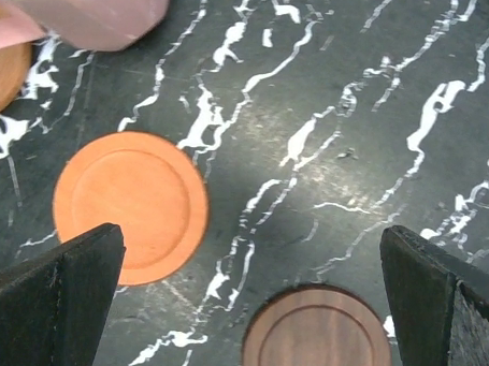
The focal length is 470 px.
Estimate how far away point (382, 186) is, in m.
0.28
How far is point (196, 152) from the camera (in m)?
0.28
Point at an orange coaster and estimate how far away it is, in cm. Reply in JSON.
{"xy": [130, 205], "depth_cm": 27.2}
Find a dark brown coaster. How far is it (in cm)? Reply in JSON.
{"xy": [316, 357], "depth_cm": 27.7}
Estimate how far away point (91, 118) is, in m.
0.28
